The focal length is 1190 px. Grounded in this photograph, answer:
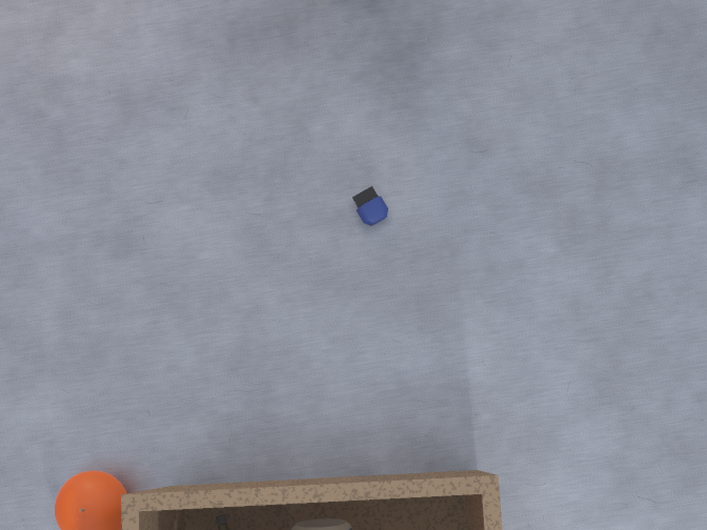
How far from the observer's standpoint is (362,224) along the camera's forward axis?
1197mm

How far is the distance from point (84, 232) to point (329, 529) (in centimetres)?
40.6

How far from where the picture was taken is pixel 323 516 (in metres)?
1.151

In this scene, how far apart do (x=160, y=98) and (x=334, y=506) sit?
0.450 metres

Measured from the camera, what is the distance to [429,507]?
1150 millimetres

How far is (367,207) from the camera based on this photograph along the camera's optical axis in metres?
1.182

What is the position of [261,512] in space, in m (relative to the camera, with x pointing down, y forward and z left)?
(0.241, 1.153, 0.089)

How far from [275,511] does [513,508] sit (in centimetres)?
23.0

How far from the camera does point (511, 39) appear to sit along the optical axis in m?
1.221

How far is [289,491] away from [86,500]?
25.5 cm

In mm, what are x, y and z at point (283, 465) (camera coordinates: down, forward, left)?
(196, 1162, 68)

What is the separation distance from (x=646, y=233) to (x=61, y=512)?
62.6 centimetres

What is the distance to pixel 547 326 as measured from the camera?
3.859 ft

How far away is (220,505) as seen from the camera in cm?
94.2

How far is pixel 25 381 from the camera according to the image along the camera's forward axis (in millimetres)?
1182

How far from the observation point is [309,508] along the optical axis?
115.3 cm

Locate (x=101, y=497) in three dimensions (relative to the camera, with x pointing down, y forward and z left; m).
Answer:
(0.217, 1.102, 0.235)

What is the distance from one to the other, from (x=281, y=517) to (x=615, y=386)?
0.349 meters
